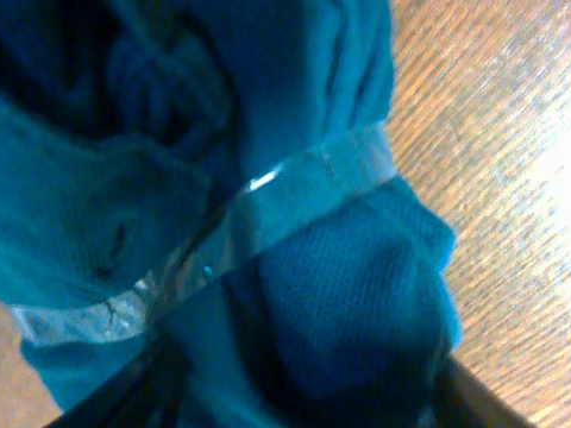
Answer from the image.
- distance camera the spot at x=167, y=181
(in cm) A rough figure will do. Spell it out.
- eleven centimetres
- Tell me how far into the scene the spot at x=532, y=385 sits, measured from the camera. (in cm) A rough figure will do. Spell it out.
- twelve centimetres
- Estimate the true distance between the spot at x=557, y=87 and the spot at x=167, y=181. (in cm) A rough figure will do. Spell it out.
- eleven centimetres
